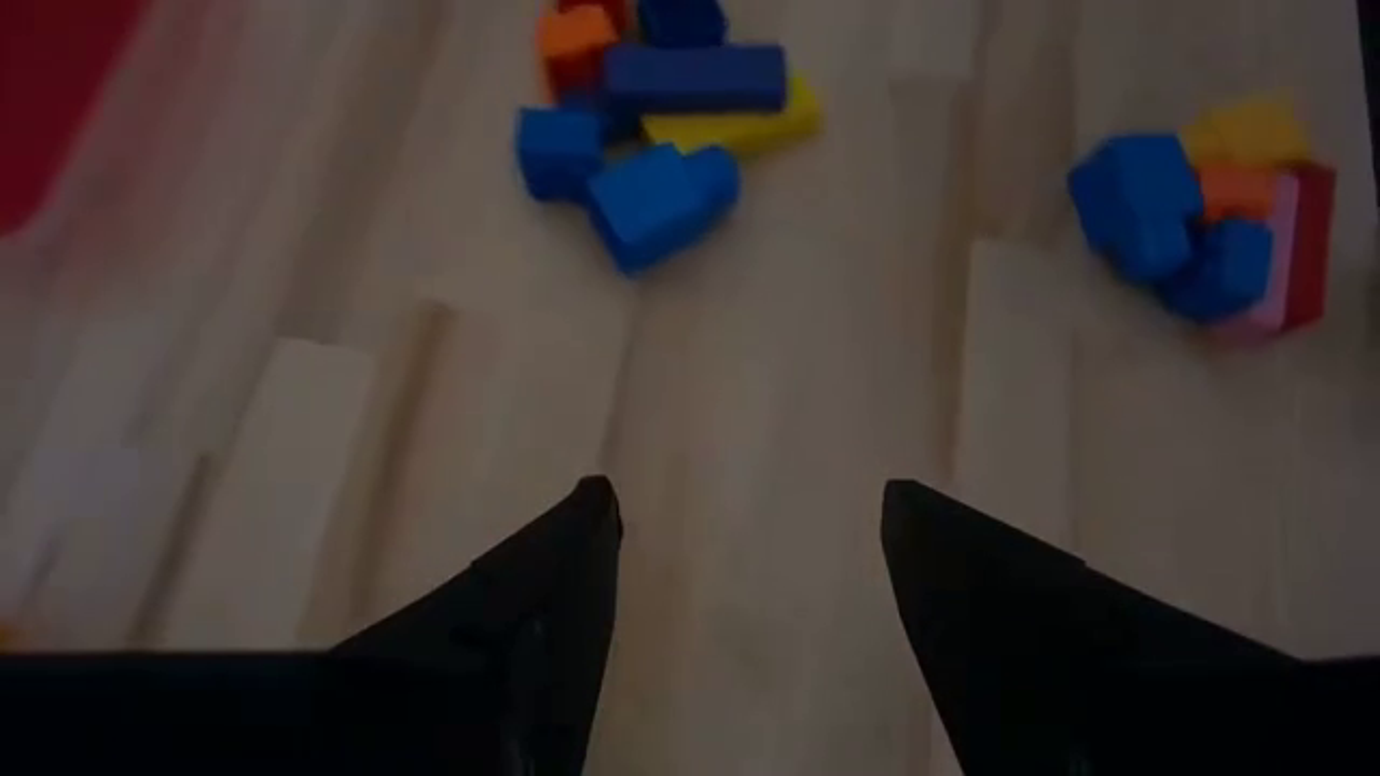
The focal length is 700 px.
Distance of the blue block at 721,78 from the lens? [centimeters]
28.9

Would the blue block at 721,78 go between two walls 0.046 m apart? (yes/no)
Yes

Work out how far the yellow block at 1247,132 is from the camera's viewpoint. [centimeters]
30.6

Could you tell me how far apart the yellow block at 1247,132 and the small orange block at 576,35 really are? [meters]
0.296

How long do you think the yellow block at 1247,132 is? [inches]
2.0

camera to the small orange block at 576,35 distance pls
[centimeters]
28.5

